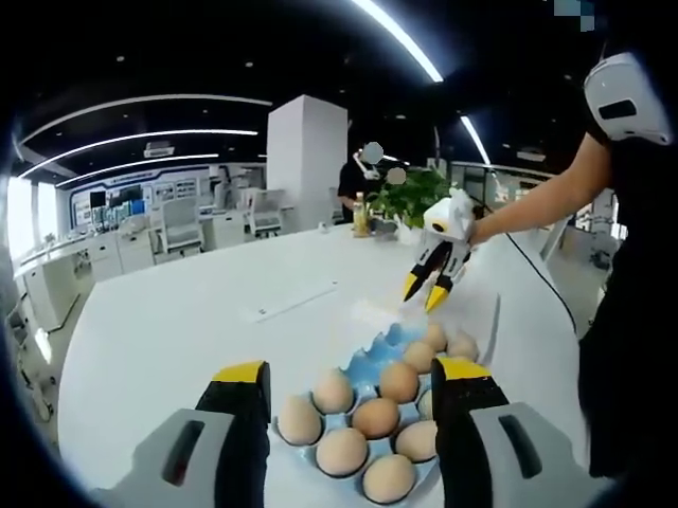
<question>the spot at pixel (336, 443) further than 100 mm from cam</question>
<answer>Yes.</answer>
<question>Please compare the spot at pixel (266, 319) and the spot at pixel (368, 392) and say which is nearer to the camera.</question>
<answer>The spot at pixel (368, 392).</answer>
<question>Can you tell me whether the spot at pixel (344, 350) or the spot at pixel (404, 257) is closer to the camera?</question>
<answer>The spot at pixel (344, 350).</answer>
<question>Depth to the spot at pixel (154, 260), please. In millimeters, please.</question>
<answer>1800 mm.</answer>
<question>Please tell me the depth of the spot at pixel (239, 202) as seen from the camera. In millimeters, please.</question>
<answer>2944 mm.</answer>
